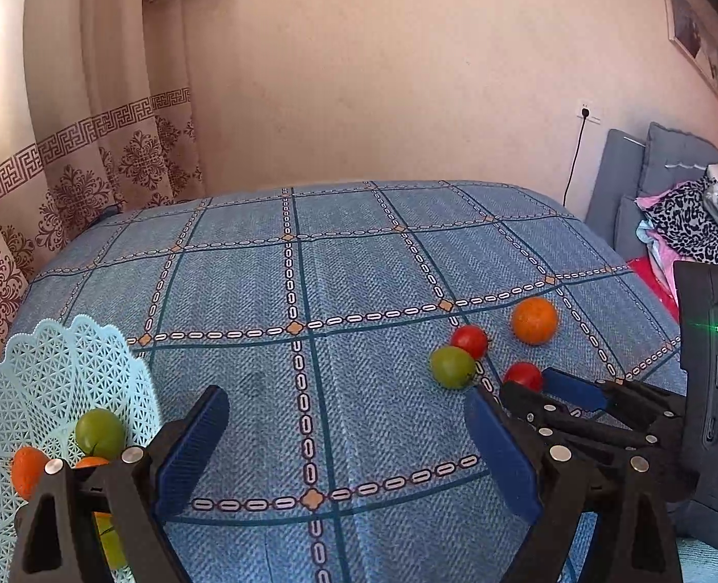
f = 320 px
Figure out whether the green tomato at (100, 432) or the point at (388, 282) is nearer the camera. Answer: the green tomato at (100, 432)
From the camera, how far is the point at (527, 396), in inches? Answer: around 6.3in
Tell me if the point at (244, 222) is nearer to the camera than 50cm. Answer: yes
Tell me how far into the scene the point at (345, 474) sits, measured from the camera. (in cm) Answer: around 15.6cm
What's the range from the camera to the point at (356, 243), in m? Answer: around 0.328m
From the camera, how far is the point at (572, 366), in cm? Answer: around 21.0cm
